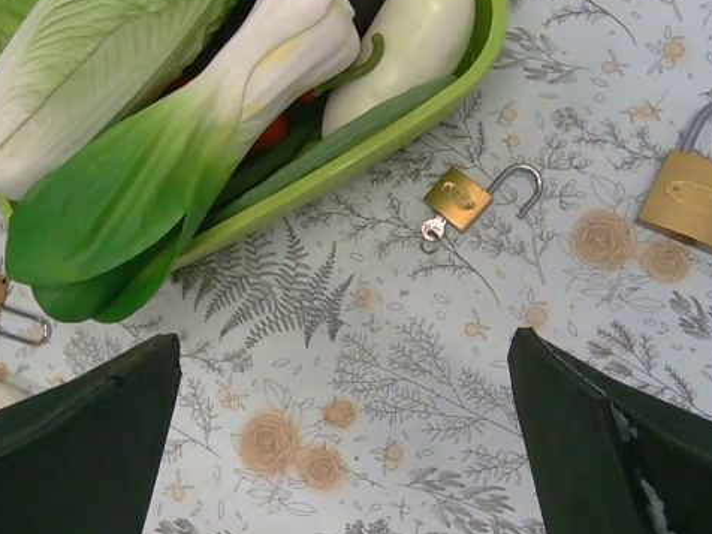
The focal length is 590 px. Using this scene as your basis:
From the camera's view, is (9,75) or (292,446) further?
(292,446)

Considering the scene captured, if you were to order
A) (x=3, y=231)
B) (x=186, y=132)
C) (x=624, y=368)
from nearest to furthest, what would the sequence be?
(x=186, y=132), (x=624, y=368), (x=3, y=231)

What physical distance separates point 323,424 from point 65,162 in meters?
0.236

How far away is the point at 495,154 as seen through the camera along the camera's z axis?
0.408 meters

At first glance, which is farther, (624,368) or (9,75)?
(624,368)

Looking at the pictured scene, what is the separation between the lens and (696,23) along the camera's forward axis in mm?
394

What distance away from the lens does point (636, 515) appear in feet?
0.279

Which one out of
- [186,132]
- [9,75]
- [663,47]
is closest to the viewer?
[186,132]

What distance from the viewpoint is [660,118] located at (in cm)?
38.9

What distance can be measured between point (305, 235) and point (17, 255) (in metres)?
0.186

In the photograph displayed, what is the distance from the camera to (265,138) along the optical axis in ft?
1.285

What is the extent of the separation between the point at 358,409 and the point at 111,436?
0.305 m

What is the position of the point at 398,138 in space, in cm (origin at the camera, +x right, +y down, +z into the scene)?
(2.5, -7.6, 34.7)

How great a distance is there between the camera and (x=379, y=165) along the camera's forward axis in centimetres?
42.6

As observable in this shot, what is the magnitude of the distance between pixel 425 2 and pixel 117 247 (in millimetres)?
220

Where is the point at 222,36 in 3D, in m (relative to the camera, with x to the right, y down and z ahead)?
(-0.078, -0.134, 0.342)

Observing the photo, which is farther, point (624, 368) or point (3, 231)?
point (3, 231)

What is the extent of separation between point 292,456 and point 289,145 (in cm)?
21.5

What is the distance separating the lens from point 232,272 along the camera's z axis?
437mm

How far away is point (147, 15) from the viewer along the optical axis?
31.0 cm

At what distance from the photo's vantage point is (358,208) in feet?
1.390

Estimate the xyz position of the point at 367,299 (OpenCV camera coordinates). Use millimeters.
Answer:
(8, 23, 411)

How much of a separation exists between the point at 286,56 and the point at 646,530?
10.97 inches
